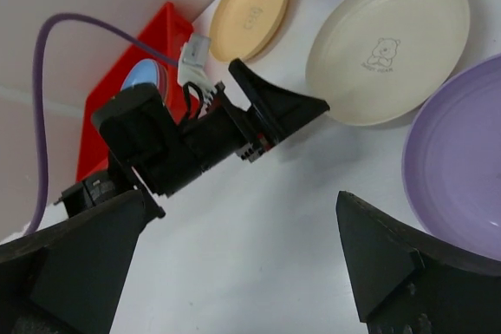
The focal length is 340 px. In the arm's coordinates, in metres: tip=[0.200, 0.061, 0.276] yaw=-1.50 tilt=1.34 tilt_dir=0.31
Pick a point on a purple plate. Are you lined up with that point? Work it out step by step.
Purple plate: pixel (462, 152)
Going straight down, the gripper lands at: (443, 247)
Offset right in the image ≈ 0.033 m
Offset up in the image ≈ 0.088 m
Image right, in the arm's axes = (cos(yaw), sin(yaw)) = (cos(-1.50), sin(-1.50)) = (0.071, -0.997)
Image up, in the arm's axes = (-sin(yaw), cos(yaw)) = (0.997, 0.071)
Move = offset right × image right + offset up × image up = 0.033 × (0.071, -0.997) + 0.088 × (0.997, 0.071) = (0.090, -0.027) m
New position = tip + move = (0.200, 0.061) + (0.090, -0.027) = (0.290, 0.034) m
Length of the move = √(0.090² + (-0.027)²) = 0.094 m
Lined up (within 0.02 m)? 0.094 ≥ 0.02, so no
